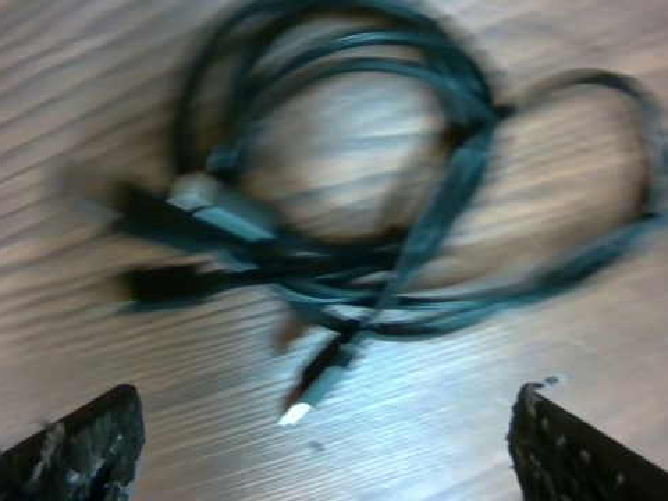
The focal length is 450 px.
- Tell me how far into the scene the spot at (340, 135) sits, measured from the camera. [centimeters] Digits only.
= 15.5
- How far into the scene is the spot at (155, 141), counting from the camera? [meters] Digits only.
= 0.150
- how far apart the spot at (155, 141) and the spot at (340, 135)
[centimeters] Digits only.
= 6.2
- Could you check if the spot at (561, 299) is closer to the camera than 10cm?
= no
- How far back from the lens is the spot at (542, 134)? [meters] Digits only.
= 0.163
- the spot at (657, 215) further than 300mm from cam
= no
